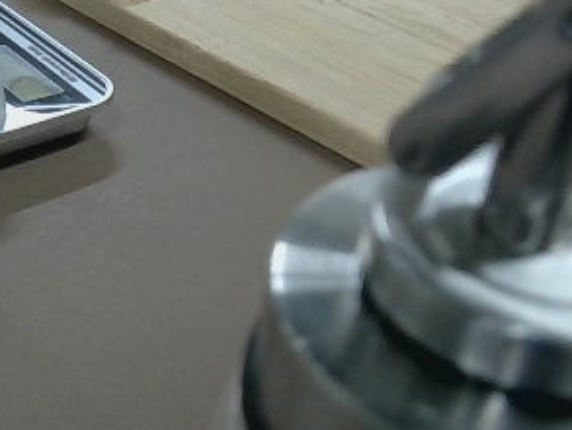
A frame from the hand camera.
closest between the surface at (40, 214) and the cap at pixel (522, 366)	The cap at pixel (522, 366)
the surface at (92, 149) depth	40.8 cm
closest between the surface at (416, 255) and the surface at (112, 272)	The surface at (416, 255)
